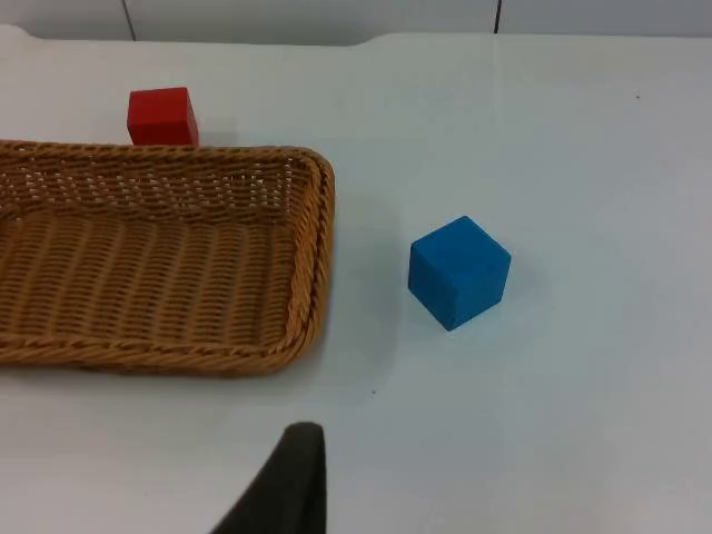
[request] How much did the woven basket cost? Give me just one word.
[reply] Unknown
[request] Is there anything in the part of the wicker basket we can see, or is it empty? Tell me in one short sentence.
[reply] The visible part of the basket is empty.
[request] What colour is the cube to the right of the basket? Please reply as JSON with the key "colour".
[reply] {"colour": "blue"}
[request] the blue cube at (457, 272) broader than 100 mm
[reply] no
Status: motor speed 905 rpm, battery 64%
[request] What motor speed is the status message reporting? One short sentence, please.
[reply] The motor speed is 905 rpm.
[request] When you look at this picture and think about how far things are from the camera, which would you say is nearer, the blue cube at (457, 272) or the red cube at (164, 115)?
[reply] the blue cube
